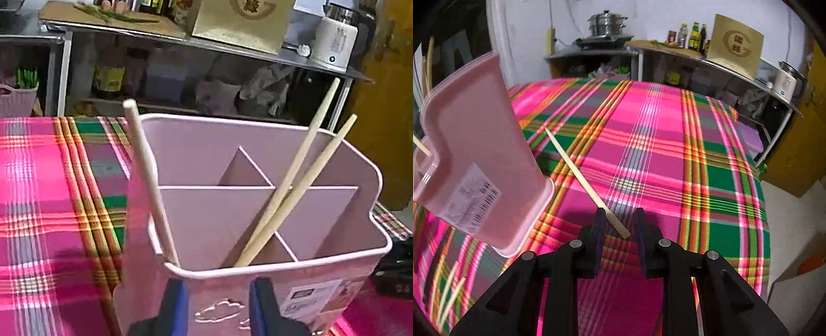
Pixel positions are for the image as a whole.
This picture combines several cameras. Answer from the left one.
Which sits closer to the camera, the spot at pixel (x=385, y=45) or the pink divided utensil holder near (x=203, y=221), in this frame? pink divided utensil holder near (x=203, y=221)
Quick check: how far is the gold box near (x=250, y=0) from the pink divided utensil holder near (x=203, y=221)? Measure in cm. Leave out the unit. 105.0
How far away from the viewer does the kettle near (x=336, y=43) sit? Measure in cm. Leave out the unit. 124.7
